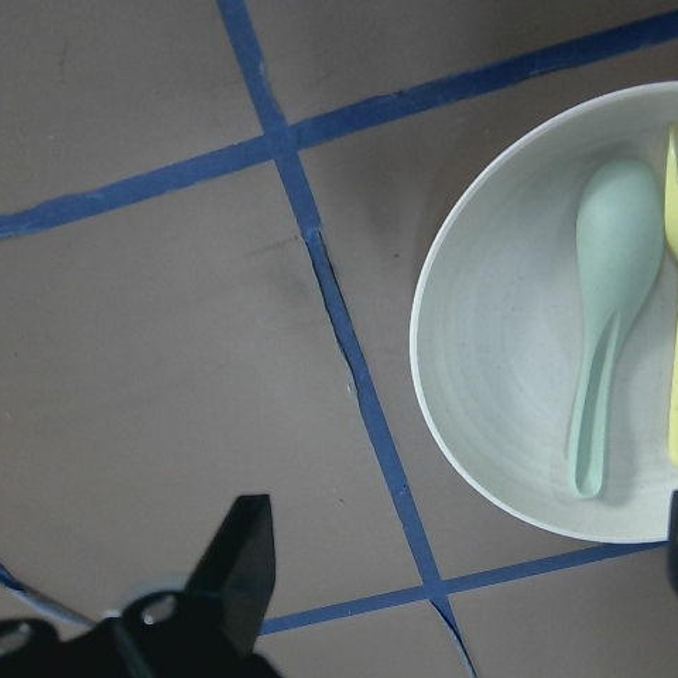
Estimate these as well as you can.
(1) I need to point straight at the spoon located at column 620, row 211. How much left/right, how much up/down?
a: left by 6.2 cm; down by 6.6 cm
b: right by 6.2 cm; down by 6.6 cm
c: right by 6.2 cm; up by 6.6 cm
d: left by 6.2 cm; up by 6.6 cm
Solution: c: right by 6.2 cm; up by 6.6 cm
(2) How far into the scene is the spoon located at column 620, row 211, counting from the camera?
a: 25.5 cm
b: 42.6 cm
Solution: a: 25.5 cm
